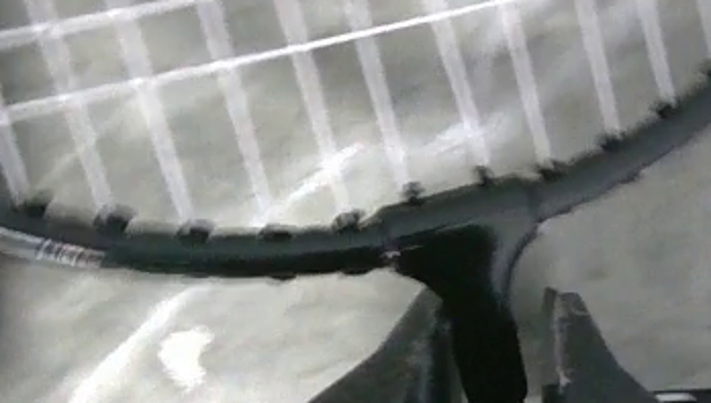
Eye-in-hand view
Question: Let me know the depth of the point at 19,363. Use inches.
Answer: 6.6 in

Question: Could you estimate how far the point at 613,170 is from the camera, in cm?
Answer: 14.3 cm

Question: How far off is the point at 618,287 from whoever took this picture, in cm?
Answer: 14.7 cm

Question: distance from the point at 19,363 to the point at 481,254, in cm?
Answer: 8.2 cm

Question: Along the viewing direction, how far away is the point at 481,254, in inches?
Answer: 5.7 in

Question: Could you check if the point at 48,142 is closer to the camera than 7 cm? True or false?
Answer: false

